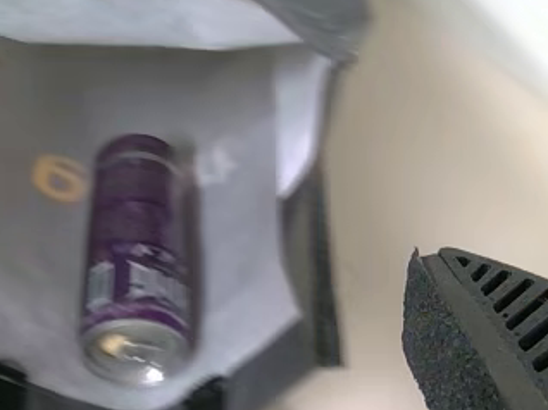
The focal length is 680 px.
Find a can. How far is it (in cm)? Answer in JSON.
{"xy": [135, 328], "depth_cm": 33.8}
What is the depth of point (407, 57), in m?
0.53
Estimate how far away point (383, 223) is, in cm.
44.2
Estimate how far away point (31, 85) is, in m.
0.52
